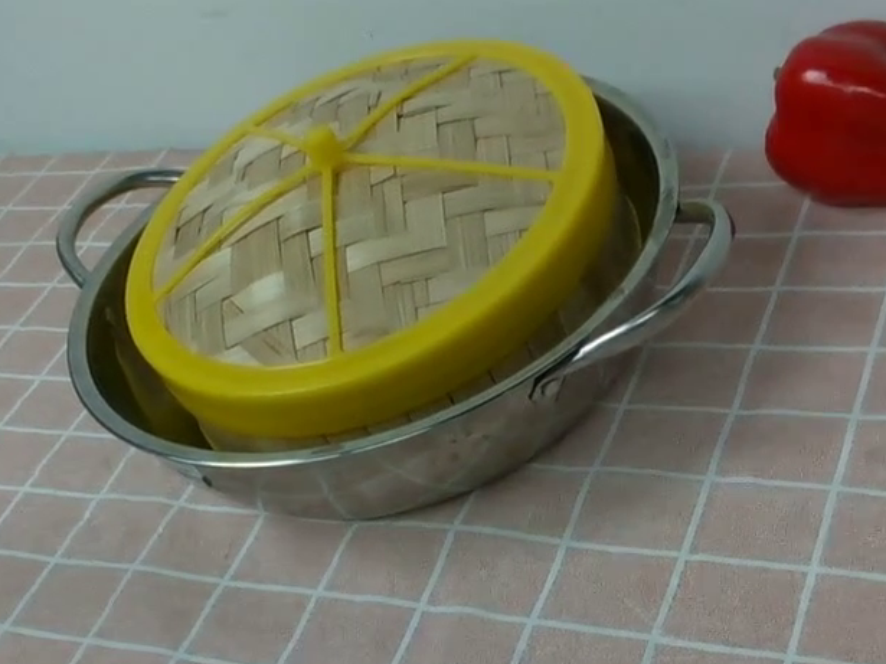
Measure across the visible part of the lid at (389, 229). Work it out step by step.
Real size: about 21.2 cm
Edges: (160, 374), (594, 101)
Size in the image = sqrt((594 - 160)^2 + (374 - 101)^2) = 513 px
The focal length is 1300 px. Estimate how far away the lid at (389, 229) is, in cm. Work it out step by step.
Depth = focal length * real size / size in the image = 1300 * 21.2 / 513 = 53.7 cm
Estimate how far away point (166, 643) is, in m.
0.55
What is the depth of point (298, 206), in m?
0.54
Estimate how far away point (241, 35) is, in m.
0.76
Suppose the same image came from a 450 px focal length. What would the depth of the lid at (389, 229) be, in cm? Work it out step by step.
Depth = focal length * real size / size in the image = 450 * 21.2 / 513 = 18.6 cm
